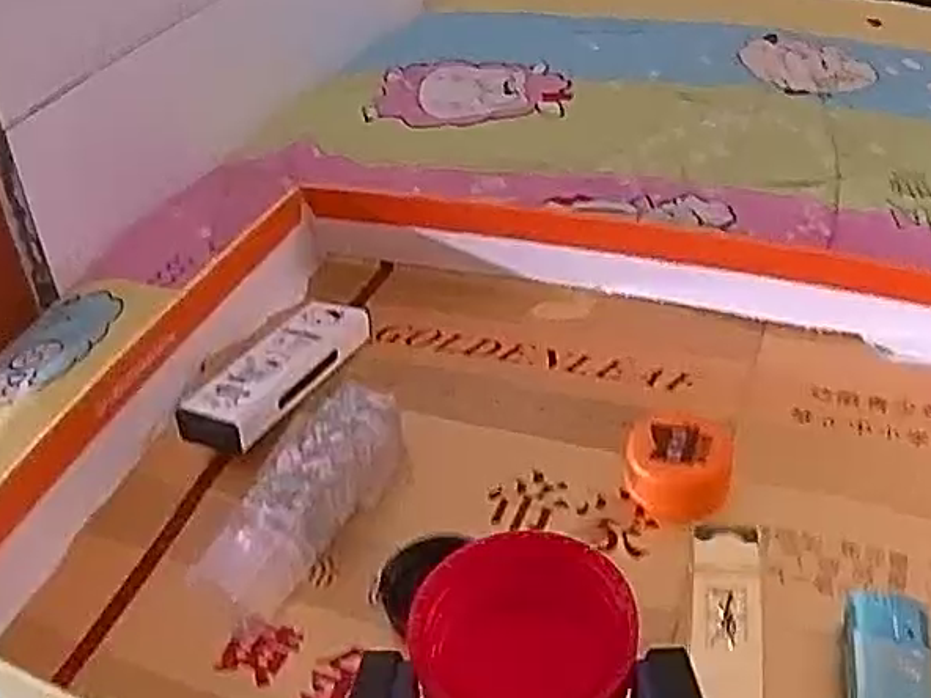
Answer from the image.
If a torch held at the camera lights two identical objects, which ends up lit more strongly, the orange cap at [678, 464] or the red bottle cap at [526, 645]?
the red bottle cap
Tapping the orange cap at [678, 464] on its right edge sends it which way, toward the centre or away from the centre of the image?
toward the centre
Starting at the red bottle cap at [526, 645] and applying the offset to the orange cap at [678, 464] twice, on which side of the orange cap at [678, 464] do you land, left or right?
right
If a background remover erased everything farther away than the nearer of the red bottle cap at [526, 645] and the orange cap at [678, 464], would the red bottle cap at [526, 645] survive?
yes
